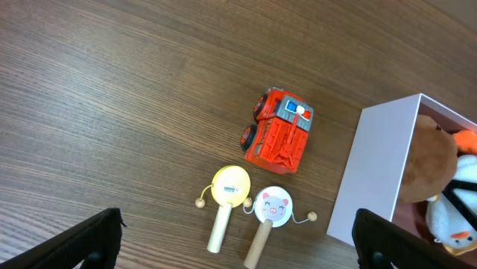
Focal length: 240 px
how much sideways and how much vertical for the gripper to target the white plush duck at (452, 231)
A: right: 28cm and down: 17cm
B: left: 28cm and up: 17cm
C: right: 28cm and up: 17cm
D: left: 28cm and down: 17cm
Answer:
A: right: 28cm and down: 17cm
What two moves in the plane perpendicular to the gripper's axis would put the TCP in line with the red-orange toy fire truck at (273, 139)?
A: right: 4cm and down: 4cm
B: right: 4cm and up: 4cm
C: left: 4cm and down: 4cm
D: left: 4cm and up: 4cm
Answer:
A: right: 4cm and down: 4cm
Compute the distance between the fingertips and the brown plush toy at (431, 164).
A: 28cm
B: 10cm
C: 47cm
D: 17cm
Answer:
A: 28cm
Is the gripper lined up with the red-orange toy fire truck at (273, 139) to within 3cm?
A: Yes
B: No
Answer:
B: No
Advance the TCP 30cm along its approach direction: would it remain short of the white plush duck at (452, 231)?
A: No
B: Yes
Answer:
A: No
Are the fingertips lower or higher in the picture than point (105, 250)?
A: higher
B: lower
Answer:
A: higher
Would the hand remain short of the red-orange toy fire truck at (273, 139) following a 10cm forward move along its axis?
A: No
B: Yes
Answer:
B: Yes
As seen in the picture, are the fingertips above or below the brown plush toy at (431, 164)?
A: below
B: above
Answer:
A: below
